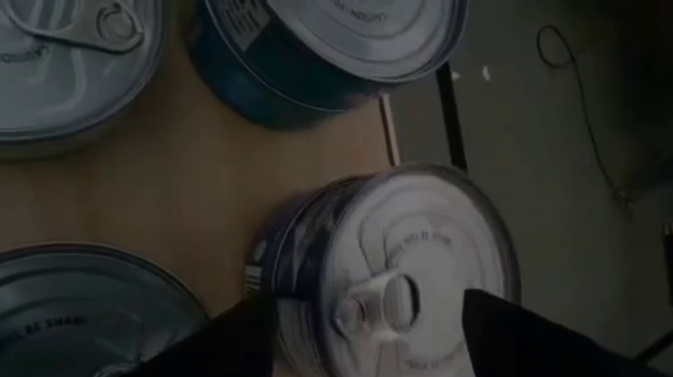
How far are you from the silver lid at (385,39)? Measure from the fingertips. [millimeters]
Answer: 81
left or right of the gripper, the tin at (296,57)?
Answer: left
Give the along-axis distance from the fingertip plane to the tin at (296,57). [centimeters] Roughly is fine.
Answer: 4
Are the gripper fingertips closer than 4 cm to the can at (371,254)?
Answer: Yes.
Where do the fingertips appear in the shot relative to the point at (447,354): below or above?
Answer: Above.
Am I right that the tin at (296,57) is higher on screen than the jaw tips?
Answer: Yes.
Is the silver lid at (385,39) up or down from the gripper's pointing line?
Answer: up
